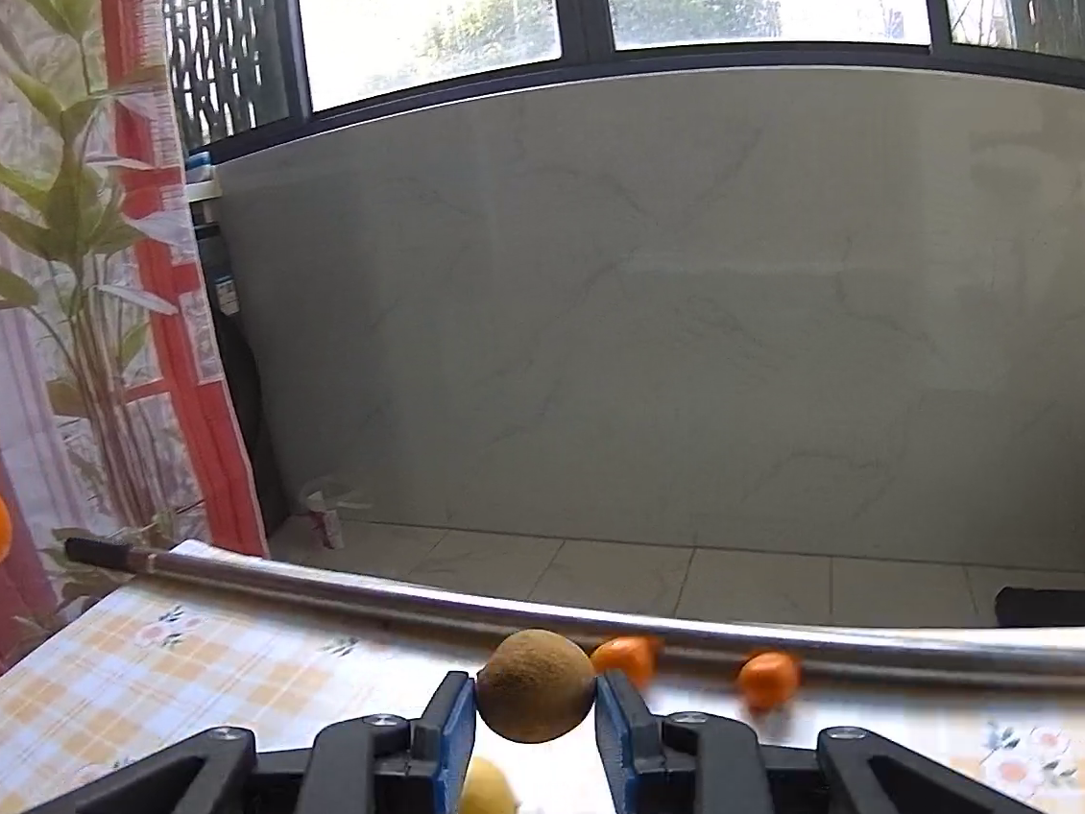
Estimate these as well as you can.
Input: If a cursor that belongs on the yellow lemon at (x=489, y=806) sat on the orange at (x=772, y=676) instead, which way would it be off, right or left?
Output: right
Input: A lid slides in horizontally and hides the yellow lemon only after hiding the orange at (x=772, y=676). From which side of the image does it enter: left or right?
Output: right
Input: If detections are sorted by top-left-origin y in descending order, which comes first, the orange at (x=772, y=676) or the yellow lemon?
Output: the yellow lemon
